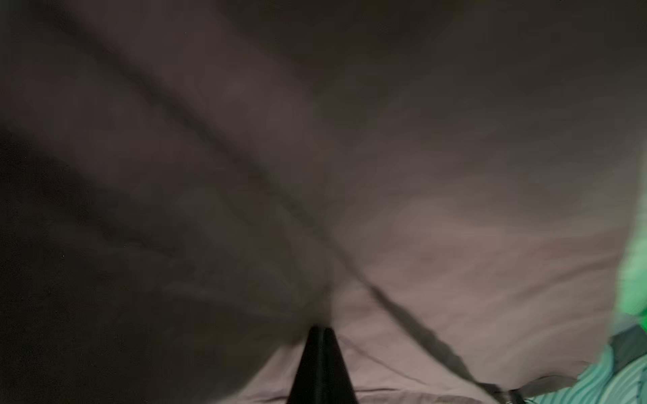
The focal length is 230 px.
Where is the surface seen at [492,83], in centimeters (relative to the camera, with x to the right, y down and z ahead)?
(4.2, -2.8, 5.5)

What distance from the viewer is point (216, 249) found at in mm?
66

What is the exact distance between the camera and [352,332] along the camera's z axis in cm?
11.6

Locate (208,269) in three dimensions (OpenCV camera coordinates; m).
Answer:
(-0.034, 0.017, 0.069)

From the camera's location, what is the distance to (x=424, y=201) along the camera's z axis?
0.241 ft

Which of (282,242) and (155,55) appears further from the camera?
(282,242)

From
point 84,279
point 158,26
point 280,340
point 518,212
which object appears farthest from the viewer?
point 280,340

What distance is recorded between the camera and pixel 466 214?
0.079m

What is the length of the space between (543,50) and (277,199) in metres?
0.071

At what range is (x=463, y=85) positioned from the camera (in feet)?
0.174

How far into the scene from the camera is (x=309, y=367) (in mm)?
70

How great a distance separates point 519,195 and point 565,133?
0.067 feet

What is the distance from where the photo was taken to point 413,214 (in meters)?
0.076

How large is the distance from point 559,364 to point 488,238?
0.457 metres

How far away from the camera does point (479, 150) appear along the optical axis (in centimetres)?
6.5

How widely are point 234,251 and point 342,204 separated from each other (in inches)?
1.37

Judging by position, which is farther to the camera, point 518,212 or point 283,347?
point 283,347
